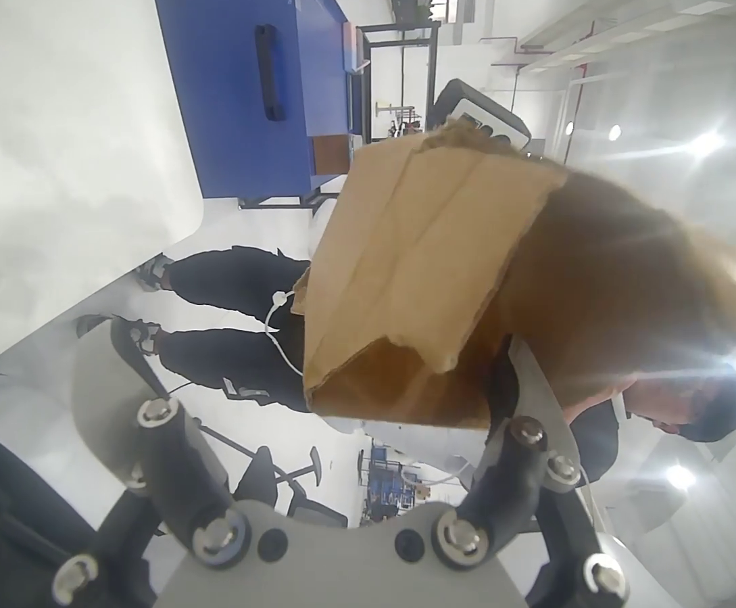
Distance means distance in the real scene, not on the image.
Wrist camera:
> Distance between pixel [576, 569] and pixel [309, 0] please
81.6 cm.
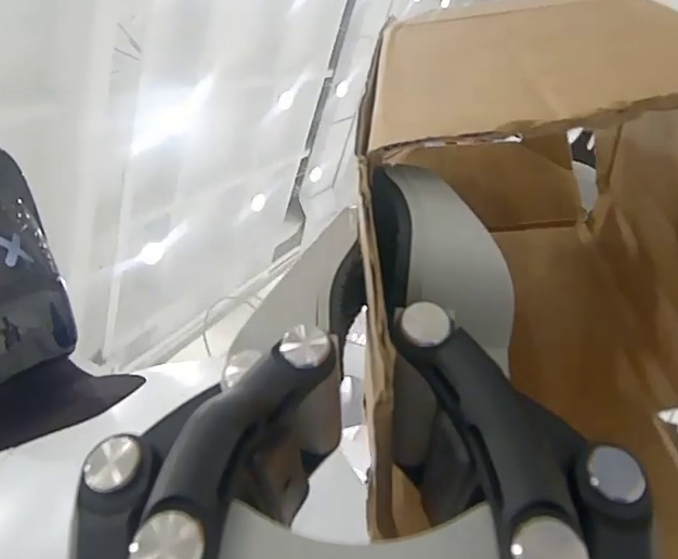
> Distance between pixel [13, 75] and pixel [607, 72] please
415.8 cm.
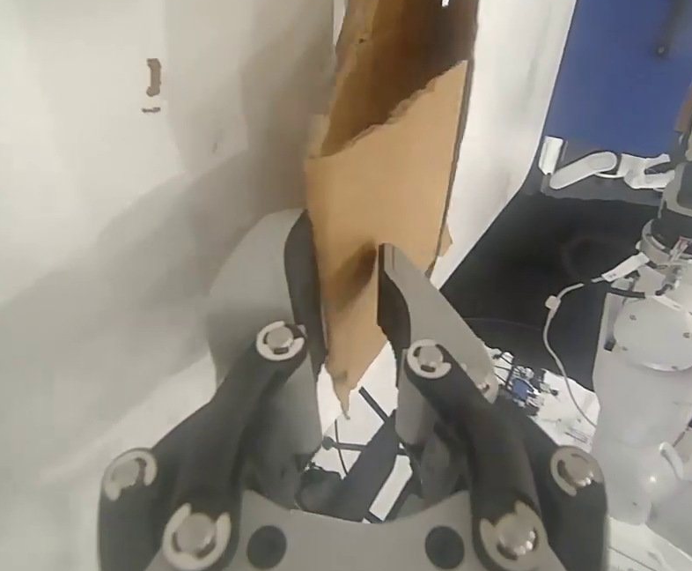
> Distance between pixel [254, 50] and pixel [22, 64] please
5.8 cm.
